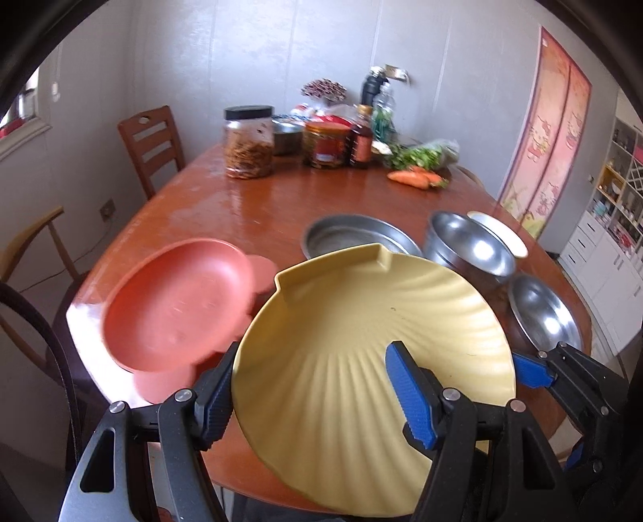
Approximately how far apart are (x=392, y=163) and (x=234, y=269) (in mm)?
521

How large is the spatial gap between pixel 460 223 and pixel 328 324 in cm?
23.8

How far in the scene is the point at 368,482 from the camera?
0.253 ft

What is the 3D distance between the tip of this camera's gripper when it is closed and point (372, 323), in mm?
38

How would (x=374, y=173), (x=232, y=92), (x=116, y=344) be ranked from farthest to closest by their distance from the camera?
(x=232, y=92), (x=374, y=173), (x=116, y=344)

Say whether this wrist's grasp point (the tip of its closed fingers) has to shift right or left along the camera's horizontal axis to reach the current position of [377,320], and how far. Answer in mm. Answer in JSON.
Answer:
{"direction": "right", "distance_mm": 36}

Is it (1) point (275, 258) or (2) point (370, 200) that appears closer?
(1) point (275, 258)

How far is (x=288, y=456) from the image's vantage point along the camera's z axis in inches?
3.26

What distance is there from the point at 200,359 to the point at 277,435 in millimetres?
86

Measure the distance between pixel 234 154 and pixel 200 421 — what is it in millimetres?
448

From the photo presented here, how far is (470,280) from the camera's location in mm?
209

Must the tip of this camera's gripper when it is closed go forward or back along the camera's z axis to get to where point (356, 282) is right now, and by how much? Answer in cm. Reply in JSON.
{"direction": "forward", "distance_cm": 2.7}

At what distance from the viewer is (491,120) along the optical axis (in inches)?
40.12

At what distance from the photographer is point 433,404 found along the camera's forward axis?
0.07 m

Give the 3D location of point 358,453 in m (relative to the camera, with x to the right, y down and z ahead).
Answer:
(0.018, 0.079, 0.092)

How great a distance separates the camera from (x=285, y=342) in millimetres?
126

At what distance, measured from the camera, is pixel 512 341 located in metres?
0.21

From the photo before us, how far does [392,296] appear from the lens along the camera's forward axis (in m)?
0.16

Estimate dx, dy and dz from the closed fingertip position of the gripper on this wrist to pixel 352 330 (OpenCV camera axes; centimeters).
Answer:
(2.0, -0.5, 1.3)

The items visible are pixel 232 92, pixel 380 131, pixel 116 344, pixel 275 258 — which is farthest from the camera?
pixel 232 92

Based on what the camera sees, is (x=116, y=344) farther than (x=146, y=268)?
No

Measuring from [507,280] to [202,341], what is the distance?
29.9 cm

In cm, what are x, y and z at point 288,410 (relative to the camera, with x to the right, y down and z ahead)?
(-1.4, 5.9, 10.1)

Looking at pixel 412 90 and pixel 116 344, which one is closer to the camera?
pixel 116 344

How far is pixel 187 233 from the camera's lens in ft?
0.96

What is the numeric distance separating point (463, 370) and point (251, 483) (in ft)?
0.50

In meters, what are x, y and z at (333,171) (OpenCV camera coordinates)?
(0.032, -0.236, 0.496)
